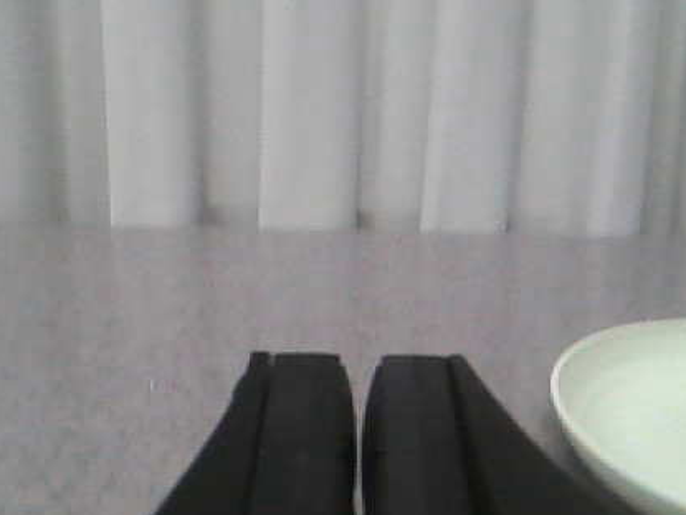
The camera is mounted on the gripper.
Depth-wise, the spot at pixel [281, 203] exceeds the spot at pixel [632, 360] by 29.9 cm.
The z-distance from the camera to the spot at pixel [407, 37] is 66.5 cm.
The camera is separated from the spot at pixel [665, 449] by 34.8 cm.
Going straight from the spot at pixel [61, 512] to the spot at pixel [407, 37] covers 47.5 cm.
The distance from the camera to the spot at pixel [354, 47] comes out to 67.7 cm.
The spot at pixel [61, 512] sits 31.6 cm from the camera.
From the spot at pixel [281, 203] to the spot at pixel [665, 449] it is 42.9 cm.
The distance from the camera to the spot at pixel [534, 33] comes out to 66.1 cm.
